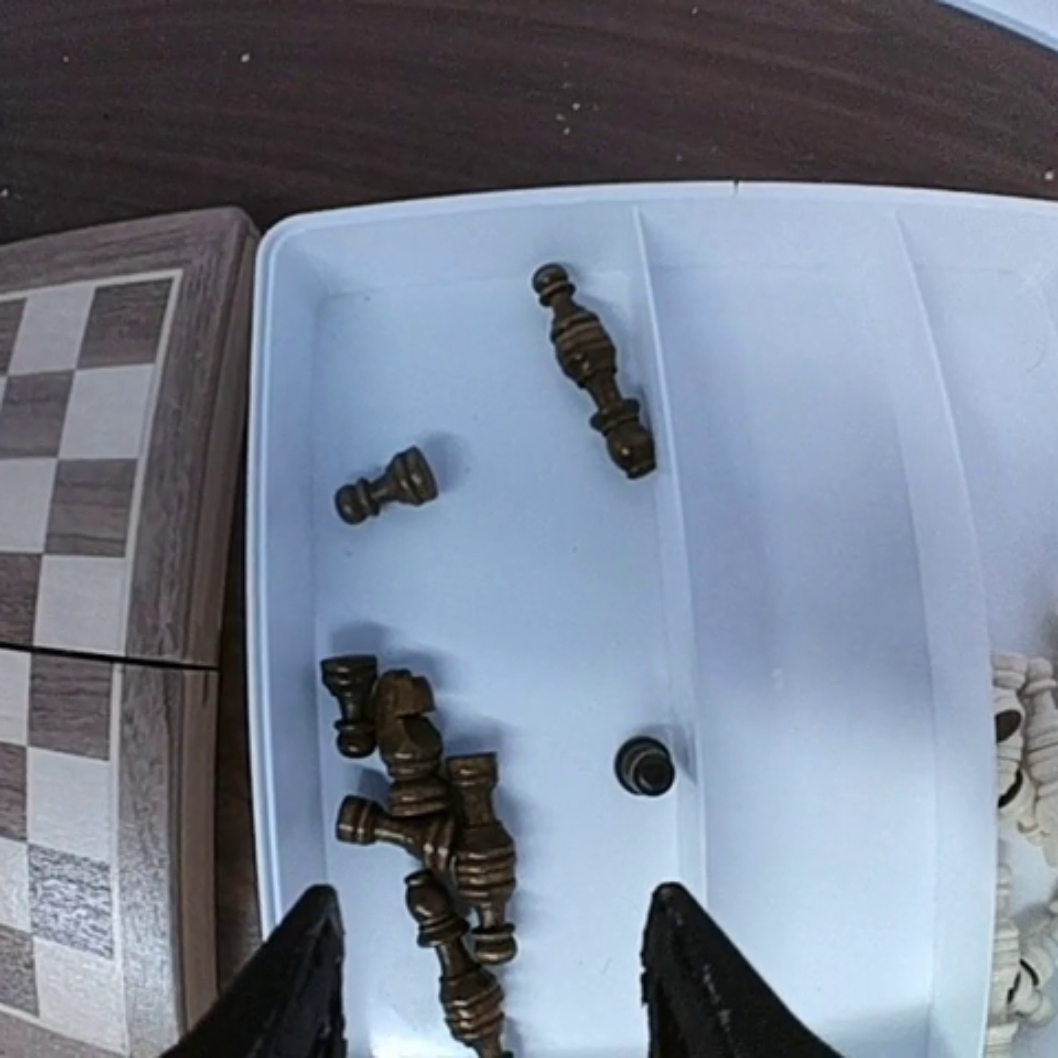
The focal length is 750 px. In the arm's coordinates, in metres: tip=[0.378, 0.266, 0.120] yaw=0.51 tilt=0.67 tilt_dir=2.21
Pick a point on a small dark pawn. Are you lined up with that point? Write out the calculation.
Small dark pawn: at (351, 673)
Going straight down, the gripper lands at: (531, 817)
Offset right in the picture ≈ -0.046 m
Offset up in the picture ≈ 0.039 m
Picture right, in the arm's axes = (cos(yaw), sin(yaw)) = (cos(0.51), sin(0.51)) = (0.873, 0.488)
Picture up, in the arm's axes = (-sin(yaw), cos(yaw)) = (-0.488, 0.873)
Move = offset right × picture right + offset up × picture up = -0.046 × (0.873, 0.488) + 0.039 × (-0.488, 0.873) = (-0.059, 0.012) m
Goal = tip + move = (0.378, 0.266) + (-0.059, 0.012) = (0.319, 0.278) m
Distance to move = √((-0.059)² + 0.012²) = 0.060 m
Lined up (within 0.02 m)? 0.060 ≥ 0.02, so no
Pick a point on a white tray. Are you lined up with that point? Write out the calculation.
White tray: at (895, 386)
Going straight down, the gripper lands at: (531, 817)
Offset right in the picture ≈ 0.117 m
Offset up in the picture ≈ 0.120 m
Picture right, in the arm's axes = (cos(yaw), sin(yaw)) = (cos(0.51), sin(0.51)) = (0.873, 0.488)
Picture up, in the arm's axes = (-sin(yaw), cos(yaw)) = (-0.488, 0.873)
Move = offset right × picture right + offset up × picture up = 0.117 × (0.873, 0.488) + 0.120 × (-0.488, 0.873) = (0.044, 0.162) m
Goal = tip + move = (0.378, 0.266) + (0.044, 0.162) = (0.422, 0.428) m
Distance to move = √(0.044² + 0.162²) = 0.168 m
Lined up (within 0.02 m)? 0.168 ≥ 0.02, so no
